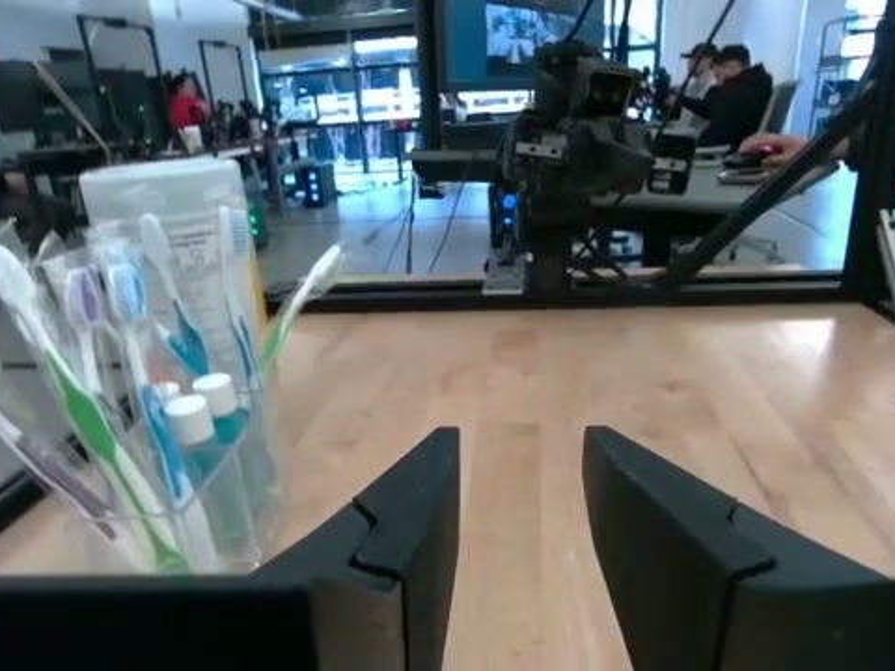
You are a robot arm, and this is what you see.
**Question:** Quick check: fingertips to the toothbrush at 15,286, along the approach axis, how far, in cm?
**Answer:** Around 17.9 cm to go.

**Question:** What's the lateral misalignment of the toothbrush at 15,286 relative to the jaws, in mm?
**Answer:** Something like 223 mm to the left.

